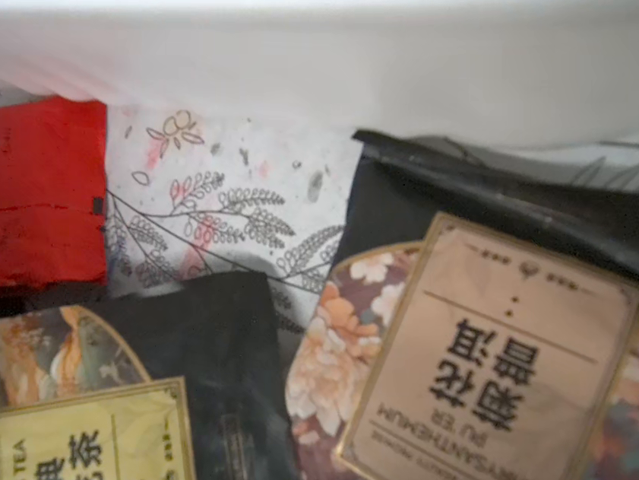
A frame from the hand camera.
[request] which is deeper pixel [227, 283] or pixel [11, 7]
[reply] Pixel [227, 283].
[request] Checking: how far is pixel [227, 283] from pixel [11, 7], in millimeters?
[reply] 64 mm.
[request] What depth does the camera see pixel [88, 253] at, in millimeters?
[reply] 130 mm.
